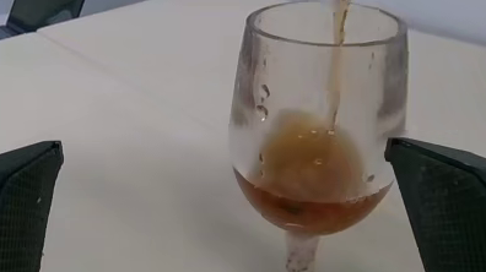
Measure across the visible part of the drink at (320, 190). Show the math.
True size ≈ 4.8 cm
Endpoints: (268, 138), (353, 223)
Apparent size = √((353 - 268)² + (223 - 138)²) = 120 px
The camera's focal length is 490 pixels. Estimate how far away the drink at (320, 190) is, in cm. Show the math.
Distance from the camera = focal length × true size / apparent size = 490 × 4.8 / 120 = 19.6 cm
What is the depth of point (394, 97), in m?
0.177
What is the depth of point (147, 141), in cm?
45.0
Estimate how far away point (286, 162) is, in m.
0.185
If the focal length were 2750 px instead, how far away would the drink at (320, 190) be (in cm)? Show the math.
Distance from the camera = focal length × true size / apparent size = 2750 × 4.8 / 120 = 110.0 cm
